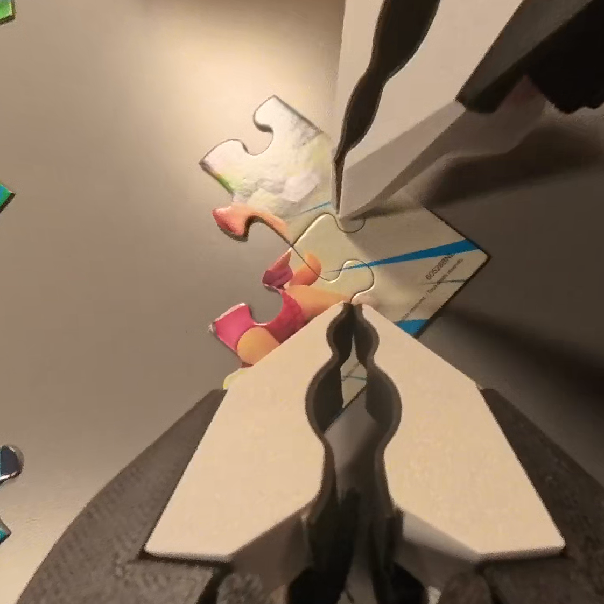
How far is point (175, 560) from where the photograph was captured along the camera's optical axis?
6.2 centimetres

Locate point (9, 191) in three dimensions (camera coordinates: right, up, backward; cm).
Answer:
(-12.4, 4.4, -21.5)

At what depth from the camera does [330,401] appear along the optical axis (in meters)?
0.101

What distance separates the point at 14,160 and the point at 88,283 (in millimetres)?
78

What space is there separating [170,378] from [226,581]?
0.112m

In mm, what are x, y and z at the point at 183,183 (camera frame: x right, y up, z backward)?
(-47, 46, -196)

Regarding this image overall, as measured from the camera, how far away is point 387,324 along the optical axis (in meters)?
0.118

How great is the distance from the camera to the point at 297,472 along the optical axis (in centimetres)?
7.4

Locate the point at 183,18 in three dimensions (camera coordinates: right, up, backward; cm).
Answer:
(-5.3, 13.0, -23.3)

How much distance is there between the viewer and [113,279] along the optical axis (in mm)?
186

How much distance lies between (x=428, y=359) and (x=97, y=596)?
0.254ft

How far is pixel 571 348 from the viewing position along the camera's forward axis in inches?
5.19

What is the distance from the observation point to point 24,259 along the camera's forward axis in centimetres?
20.0

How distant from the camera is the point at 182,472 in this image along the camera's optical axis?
7.7 centimetres

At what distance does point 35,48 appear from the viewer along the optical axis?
0.248 meters
